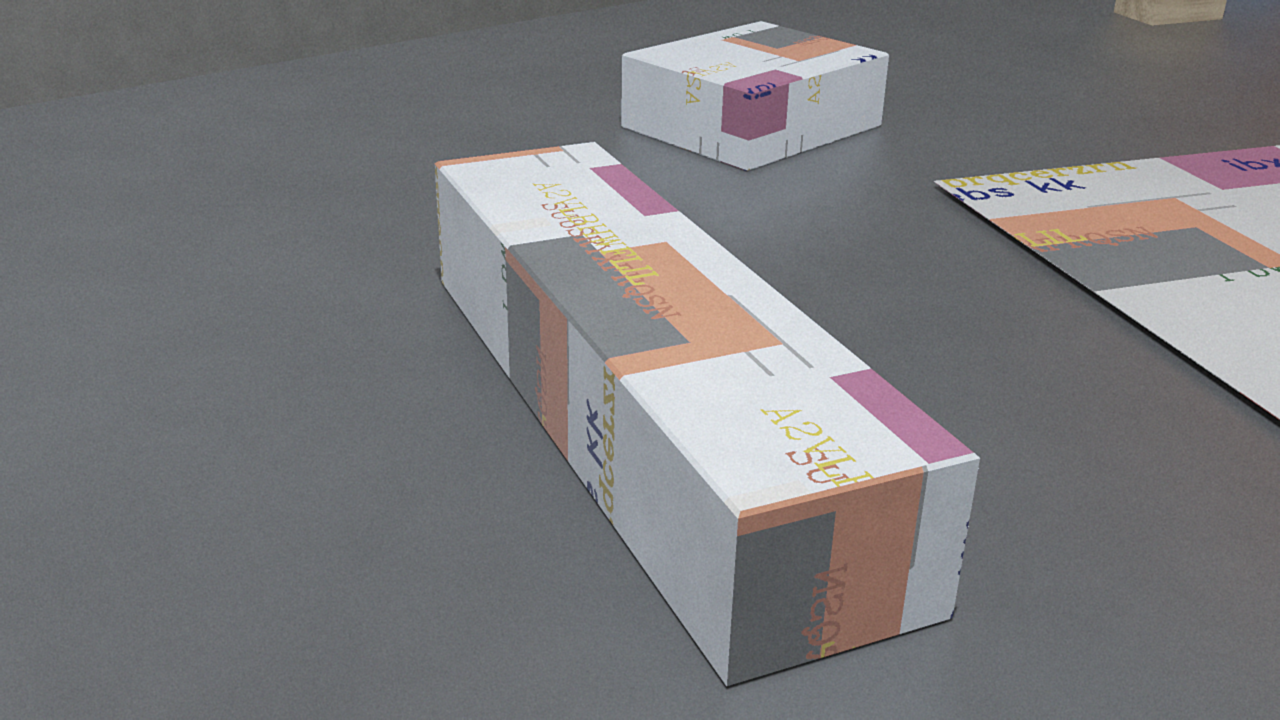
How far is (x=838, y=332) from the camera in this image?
1.123 feet

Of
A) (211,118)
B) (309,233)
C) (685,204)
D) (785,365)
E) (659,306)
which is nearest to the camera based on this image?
(785,365)

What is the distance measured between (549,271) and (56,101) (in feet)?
1.04

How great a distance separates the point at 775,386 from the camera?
9.48 inches

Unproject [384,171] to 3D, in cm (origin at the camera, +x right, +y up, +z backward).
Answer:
(-8.9, 6.6, -44.4)

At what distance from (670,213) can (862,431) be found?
107 mm

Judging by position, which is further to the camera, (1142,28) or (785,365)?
(1142,28)

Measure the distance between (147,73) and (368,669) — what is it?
2254mm

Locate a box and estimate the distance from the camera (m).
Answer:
(753, 93), 0.437 m

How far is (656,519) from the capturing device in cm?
23.8

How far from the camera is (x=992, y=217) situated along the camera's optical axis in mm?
410

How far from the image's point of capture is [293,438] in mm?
291

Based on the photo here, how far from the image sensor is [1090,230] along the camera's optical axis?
40.2cm

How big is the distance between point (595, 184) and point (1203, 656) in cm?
18.2

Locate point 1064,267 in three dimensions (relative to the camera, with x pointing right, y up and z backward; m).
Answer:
(0.125, 0.027, -0.377)

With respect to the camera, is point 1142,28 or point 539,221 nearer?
point 539,221

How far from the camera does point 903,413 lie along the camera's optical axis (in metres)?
0.23

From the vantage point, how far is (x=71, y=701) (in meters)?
0.22
